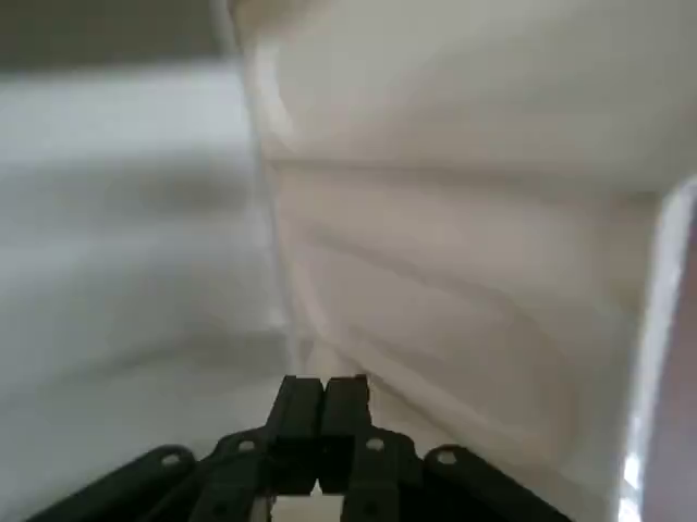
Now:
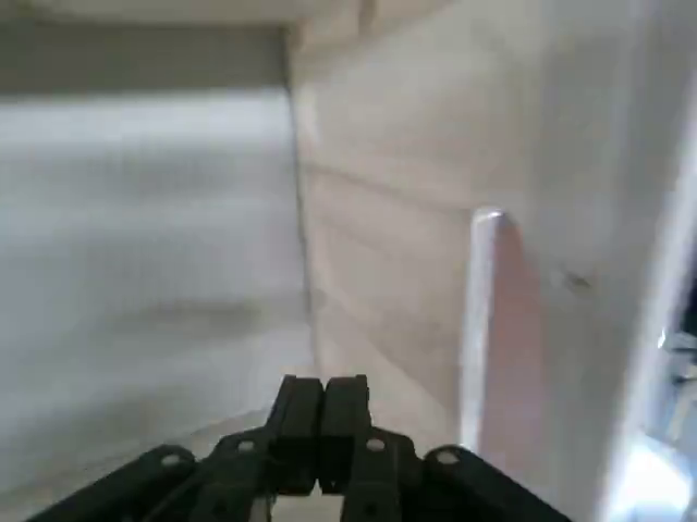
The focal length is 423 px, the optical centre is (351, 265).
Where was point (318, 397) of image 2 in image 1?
on the gripper
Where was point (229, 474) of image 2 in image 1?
on the gripper
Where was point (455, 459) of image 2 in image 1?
on the gripper
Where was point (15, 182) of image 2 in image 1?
out of view
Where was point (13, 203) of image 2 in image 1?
out of view
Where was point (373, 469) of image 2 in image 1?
on the gripper
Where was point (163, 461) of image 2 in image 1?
on the gripper
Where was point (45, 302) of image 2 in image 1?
out of view
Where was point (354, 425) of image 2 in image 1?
on the gripper
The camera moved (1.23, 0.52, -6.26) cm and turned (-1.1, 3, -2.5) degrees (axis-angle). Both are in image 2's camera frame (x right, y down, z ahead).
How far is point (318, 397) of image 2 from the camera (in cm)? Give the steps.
Same point in image 1: it moves with the camera, so can't triangulate
Estimated depth: about 12.2 cm
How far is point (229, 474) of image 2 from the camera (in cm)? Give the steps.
Same point in image 1: it moves with the camera, so can't triangulate
Estimated depth: about 8.4 cm
